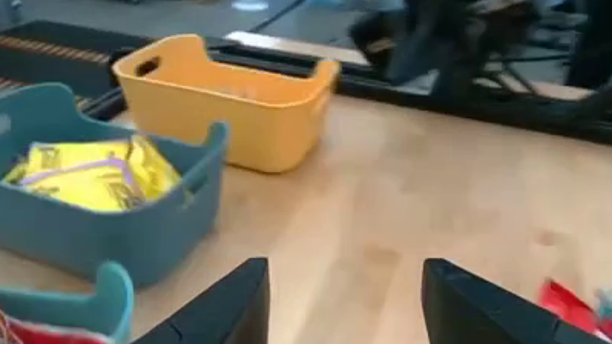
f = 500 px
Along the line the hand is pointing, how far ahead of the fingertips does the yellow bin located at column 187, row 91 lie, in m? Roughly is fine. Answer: Approximately 0.36 meters.
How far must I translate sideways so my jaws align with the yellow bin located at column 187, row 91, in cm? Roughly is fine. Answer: Left: 12 centimeters.
